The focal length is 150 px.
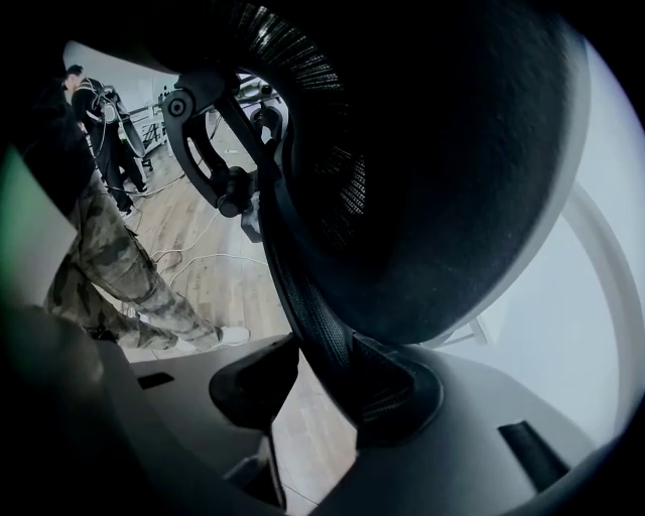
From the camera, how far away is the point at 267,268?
1127mm

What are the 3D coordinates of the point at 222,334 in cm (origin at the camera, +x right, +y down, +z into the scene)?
(-60.2, 46.2, 75.2)

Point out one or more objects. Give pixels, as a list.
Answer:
- backrest (453,151)

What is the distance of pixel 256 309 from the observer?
36.35 inches

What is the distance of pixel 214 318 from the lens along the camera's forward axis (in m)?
0.797

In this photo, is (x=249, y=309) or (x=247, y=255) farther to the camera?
(x=247, y=255)

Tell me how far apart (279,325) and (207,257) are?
30.14 inches

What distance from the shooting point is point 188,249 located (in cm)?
99.5

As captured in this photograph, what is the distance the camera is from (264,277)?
1.079m

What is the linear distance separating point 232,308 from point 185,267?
1.670 feet

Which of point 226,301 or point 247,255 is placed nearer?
point 226,301

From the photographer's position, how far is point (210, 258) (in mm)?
1018

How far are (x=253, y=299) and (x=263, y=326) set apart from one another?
192 mm

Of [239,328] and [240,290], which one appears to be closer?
[239,328]

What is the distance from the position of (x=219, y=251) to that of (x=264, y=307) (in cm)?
59.9

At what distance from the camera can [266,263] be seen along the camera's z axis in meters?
1.154

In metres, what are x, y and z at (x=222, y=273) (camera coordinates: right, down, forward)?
(-0.735, 0.123, 0.986)

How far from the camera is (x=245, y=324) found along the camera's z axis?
84.8 cm
